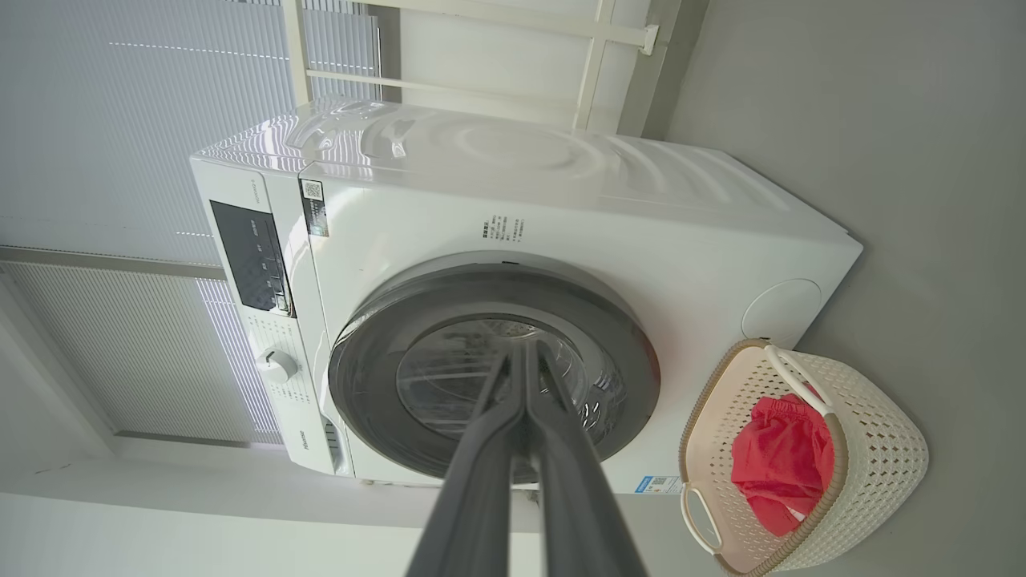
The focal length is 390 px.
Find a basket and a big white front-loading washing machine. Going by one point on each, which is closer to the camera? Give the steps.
Basket: at (882, 455), depth ≈ 37.8 cm
Big white front-loading washing machine: at (436, 233), depth ≈ 47.8 cm
Depths: 37.8 < 47.8
Closer: basket
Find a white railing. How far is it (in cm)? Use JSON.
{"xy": [596, 29], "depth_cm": 112.4}
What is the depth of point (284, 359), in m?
0.60
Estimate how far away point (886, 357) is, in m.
0.47
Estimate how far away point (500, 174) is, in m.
0.52
